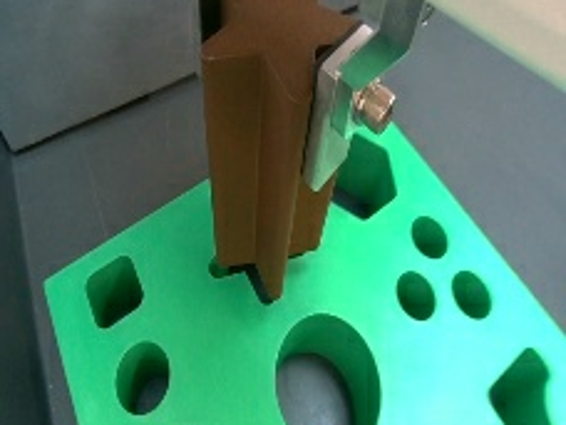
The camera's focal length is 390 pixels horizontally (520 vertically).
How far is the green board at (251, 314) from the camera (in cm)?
20.8
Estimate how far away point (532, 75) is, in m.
0.364
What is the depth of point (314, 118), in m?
0.122
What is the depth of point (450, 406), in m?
0.186
